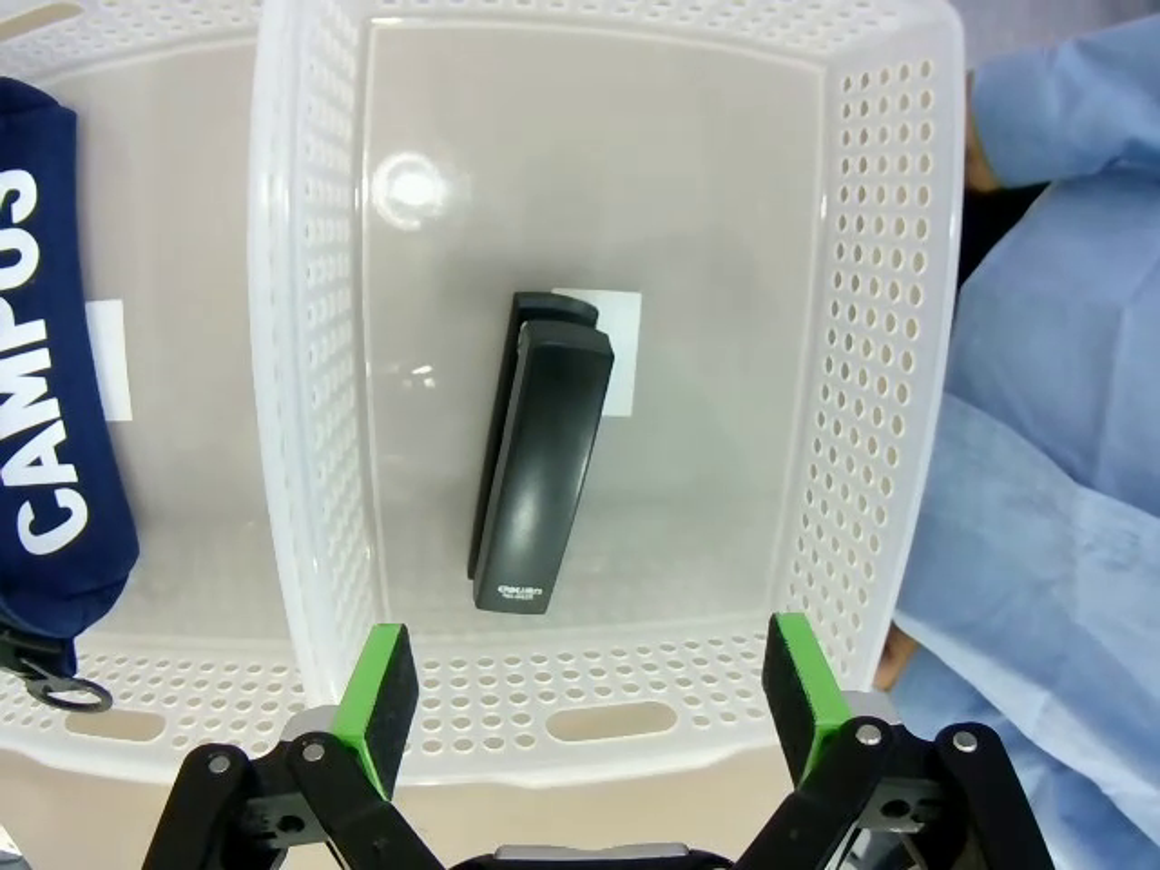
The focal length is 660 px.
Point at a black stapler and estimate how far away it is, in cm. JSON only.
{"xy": [541, 475], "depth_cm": 21.6}
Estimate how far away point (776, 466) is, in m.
0.282
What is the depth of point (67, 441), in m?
0.204
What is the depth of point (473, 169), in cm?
22.5
